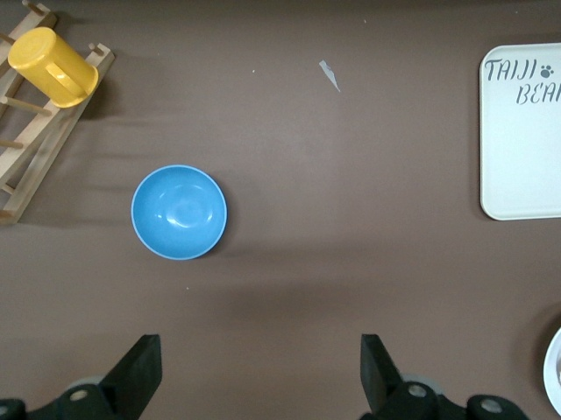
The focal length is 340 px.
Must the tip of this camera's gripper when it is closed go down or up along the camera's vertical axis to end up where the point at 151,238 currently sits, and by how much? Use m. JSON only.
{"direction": "up", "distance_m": 0.027}

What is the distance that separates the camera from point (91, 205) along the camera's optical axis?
52.4cm

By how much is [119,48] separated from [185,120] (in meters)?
0.14

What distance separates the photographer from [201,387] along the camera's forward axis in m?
0.55

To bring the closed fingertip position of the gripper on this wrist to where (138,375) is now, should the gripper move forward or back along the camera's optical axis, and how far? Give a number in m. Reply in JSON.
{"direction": "back", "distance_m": 0.038}

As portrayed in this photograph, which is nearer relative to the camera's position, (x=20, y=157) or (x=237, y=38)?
(x=20, y=157)

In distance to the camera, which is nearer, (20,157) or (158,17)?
(20,157)

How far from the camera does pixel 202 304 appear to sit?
53.7cm

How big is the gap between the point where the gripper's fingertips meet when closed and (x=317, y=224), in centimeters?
37.5

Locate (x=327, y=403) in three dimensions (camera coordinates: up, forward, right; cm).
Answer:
(-31.1, 55.2, 7.2)

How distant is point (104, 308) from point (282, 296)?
0.28m

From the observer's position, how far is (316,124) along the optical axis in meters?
0.52

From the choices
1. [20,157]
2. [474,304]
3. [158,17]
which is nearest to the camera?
[20,157]

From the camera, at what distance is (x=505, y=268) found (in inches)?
21.26

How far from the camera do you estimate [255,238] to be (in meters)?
0.53

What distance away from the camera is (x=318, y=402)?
55.1 centimetres

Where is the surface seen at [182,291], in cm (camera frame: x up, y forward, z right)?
(-12.4, 53.5, -15.9)

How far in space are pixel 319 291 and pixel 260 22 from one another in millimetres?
424

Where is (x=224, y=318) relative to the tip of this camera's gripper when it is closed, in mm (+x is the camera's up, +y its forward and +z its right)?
(-105, 375, -83)

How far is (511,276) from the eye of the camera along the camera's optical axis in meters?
0.54

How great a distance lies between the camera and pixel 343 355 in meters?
0.55

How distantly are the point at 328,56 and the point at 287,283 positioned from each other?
35.6cm

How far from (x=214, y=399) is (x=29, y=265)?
0.36 m

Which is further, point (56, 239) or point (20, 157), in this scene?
point (56, 239)

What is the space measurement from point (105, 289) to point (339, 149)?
428 millimetres

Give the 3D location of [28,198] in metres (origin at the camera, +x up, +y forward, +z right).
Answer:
(0.024, 0.513, -0.389)

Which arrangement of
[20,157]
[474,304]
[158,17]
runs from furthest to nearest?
[474,304] → [158,17] → [20,157]
